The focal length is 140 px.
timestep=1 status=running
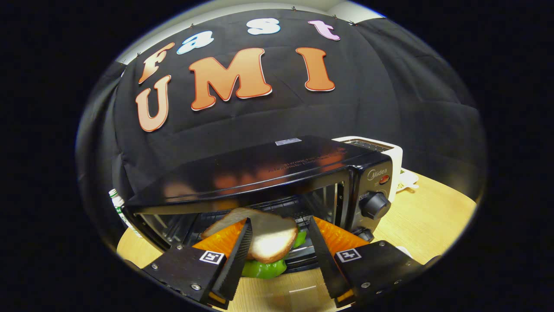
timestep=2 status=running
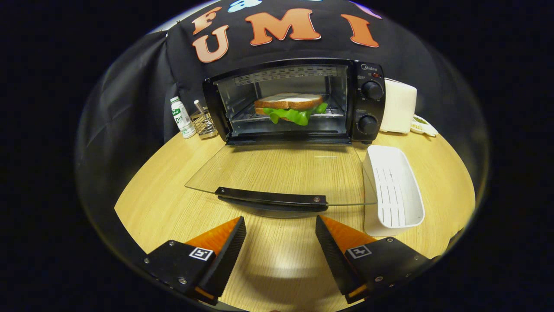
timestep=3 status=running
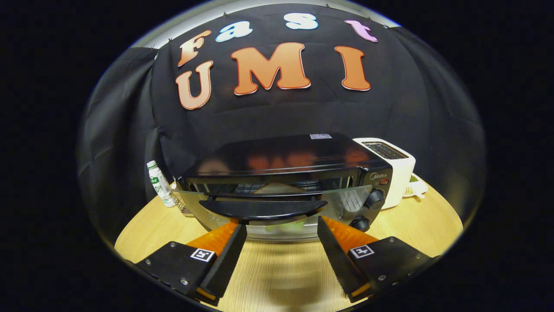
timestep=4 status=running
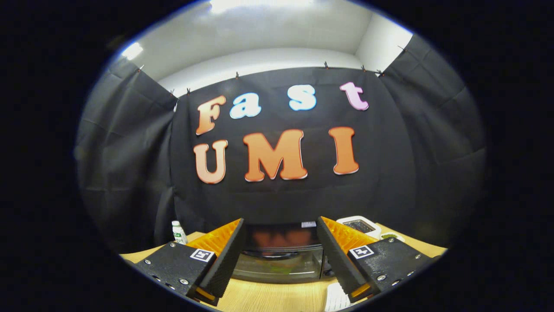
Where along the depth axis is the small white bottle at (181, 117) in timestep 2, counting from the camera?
About 37.3 centimeters.
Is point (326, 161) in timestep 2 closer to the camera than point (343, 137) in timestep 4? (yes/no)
Yes.
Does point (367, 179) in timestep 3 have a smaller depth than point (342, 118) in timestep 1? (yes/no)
Yes.
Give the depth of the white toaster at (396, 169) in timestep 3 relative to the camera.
About 20.9 centimeters.
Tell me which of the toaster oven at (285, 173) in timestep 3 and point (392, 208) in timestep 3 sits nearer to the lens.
The toaster oven at (285, 173) in timestep 3.
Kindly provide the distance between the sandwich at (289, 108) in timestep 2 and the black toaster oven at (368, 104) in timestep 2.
About 13.0 centimeters.
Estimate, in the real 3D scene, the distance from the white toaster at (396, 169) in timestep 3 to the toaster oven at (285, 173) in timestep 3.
About 22.8 centimeters.
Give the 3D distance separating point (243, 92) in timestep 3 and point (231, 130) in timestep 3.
About 20.4 centimeters.
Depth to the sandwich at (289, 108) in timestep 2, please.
About 21.0 centimeters.
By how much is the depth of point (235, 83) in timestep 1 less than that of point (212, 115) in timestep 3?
13.8 centimeters.
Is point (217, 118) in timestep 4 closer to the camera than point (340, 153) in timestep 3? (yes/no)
No.
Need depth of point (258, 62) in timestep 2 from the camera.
About 50.7 centimeters.
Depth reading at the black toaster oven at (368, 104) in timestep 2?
About 17.6 centimeters.
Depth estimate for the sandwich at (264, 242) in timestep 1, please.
About 14.9 centimeters.
